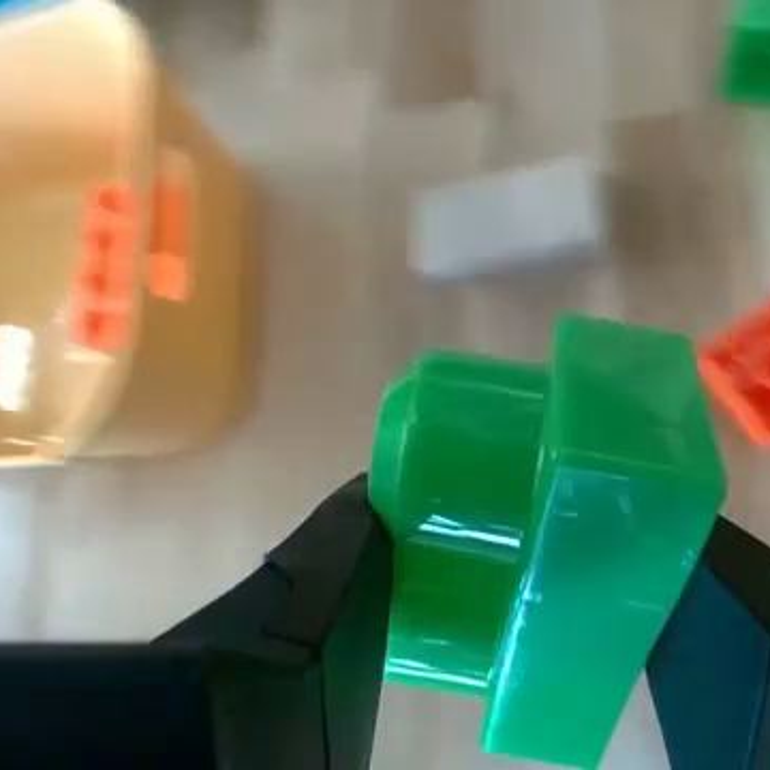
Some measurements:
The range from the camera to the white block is 9 inches.
